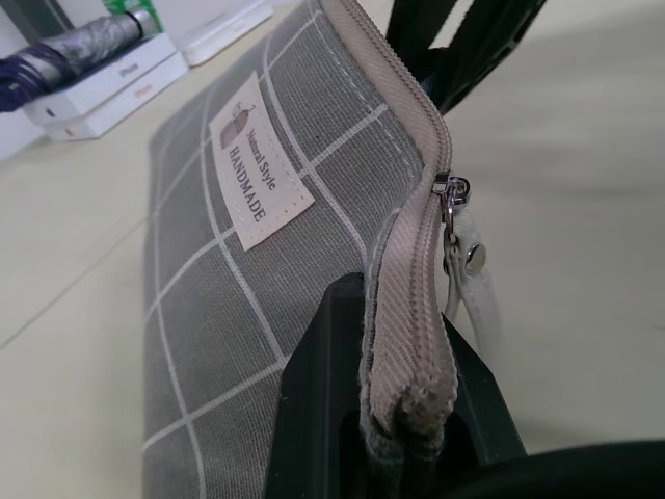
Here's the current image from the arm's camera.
Please report the distance between the lens and the zipper teeth at [447, 143].
8.5 centimeters.
Of pixel [355, 18] and pixel [102, 256], which has the smaller depth?
Going with pixel [355, 18].
Compare the depth of pixel [217, 45] and pixel [281, 60]; which is closer to the camera?
Pixel [281, 60] is closer.
At what distance from the camera does pixel [346, 52] appear?
About 10.7 centimeters from the camera.
Does the camera see pixel [348, 46] at a greater distance than pixel [268, 88]?
No
From the zipper teeth at [447, 143], how far is pixel [281, 60]?
Looks like 7.4 centimeters.
